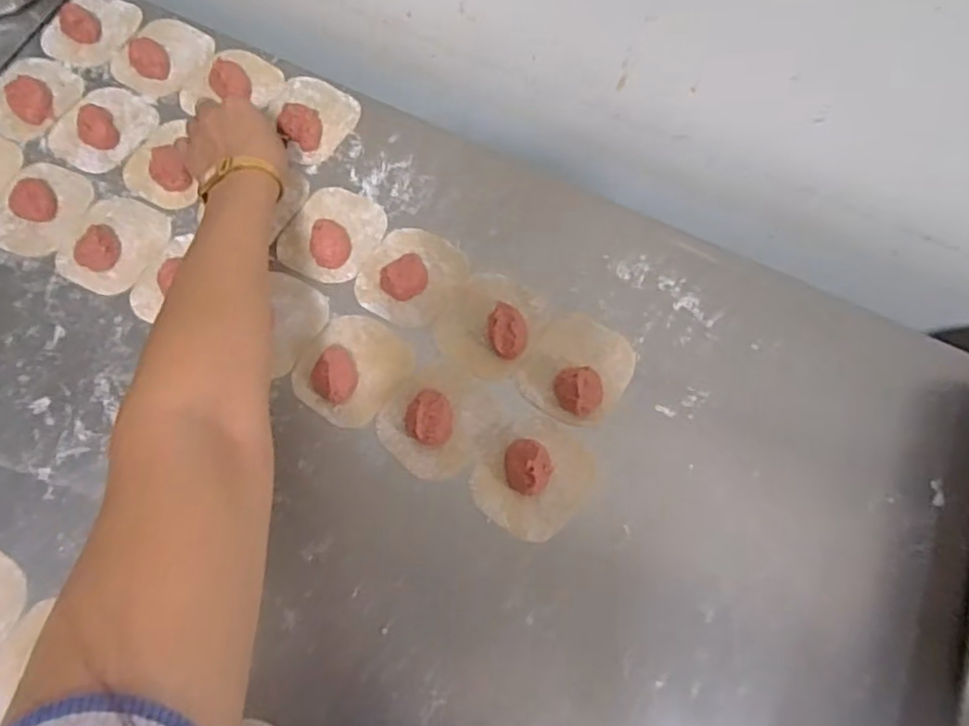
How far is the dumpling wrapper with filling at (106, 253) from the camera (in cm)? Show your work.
Edge pixels: (146, 205), (85, 289)
True size: about 8.5 cm
Apparent size = sqrt((146 - 85)^2 + (289 - 205)^2) = 104 px
Focal length: about 670 px
Depth = focal length * true size / apparent size = 670 * 8.5 / 104 = 54.8 cm
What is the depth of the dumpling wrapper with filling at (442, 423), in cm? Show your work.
Edge pixels: (474, 379), (404, 469)
True size: about 8.4 cm
Apparent size = sqrt((474 - 404)^2 + (469 - 379)^2) = 114 px
Depth = focal length * true size / apparent size = 670 * 8.4 / 114 = 49.4 cm
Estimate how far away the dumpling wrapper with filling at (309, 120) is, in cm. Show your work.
Edge pixels: (281, 86), (343, 142)
True size: about 7.3 cm
Apparent size = sqrt((343 - 281)^2 + (142 - 86)^2) = 84 px
Depth = focal length * true size / apparent size = 670 * 7.3 / 84 = 58.2 cm
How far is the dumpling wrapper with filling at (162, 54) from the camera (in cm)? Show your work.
Edge pixels: (130, 89), (193, 27)
True size: about 8.2 cm
Apparent size = sqrt((193 - 130)^2 + (89 - 27)^2) = 88 px
Depth = focal length * true size / apparent size = 670 * 8.2 / 88 = 62.4 cm
